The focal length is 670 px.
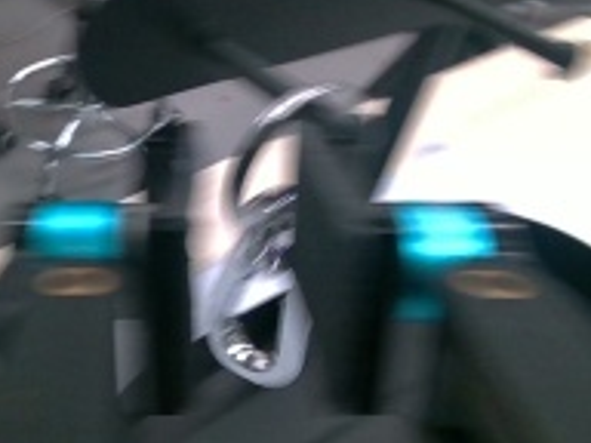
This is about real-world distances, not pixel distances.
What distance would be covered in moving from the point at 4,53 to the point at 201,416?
1484mm

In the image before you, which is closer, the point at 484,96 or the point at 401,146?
the point at 401,146

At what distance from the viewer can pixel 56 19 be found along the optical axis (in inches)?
65.49

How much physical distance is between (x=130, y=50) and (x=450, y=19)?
93 mm

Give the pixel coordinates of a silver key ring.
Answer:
(257, 269)

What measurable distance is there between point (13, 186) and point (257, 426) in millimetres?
1092

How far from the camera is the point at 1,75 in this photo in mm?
1442

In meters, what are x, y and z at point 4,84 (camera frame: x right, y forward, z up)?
(-0.659, 1.420, 0.310)

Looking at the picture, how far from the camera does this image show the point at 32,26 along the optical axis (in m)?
1.61

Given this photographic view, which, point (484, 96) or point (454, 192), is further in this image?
point (484, 96)

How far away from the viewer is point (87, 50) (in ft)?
0.37

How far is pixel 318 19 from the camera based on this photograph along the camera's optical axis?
0.14m

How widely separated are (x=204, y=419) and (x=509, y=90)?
1.197 ft

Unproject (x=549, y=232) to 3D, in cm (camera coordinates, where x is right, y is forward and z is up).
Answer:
(12.5, 36.0, -0.4)

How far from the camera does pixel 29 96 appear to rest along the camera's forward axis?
4.571ft

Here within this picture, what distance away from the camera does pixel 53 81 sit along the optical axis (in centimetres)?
144.0

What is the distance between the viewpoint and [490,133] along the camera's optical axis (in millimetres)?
475

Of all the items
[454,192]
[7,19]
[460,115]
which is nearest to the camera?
[454,192]
